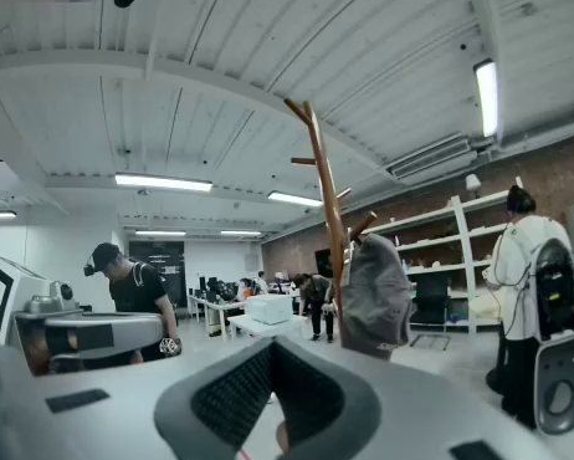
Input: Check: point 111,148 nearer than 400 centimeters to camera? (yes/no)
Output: yes
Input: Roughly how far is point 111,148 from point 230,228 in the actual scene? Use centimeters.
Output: Just about 319.1 centimeters.
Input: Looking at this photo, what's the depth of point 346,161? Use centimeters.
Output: It's roughly 283.6 centimeters from the lens.
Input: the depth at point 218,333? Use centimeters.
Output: I'd estimate 341.6 centimeters.
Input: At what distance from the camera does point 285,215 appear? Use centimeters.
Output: Point 285,215 sits about 498.7 centimeters away.
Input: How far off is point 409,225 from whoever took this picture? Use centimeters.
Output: Point 409,225 sits about 300.2 centimeters away.
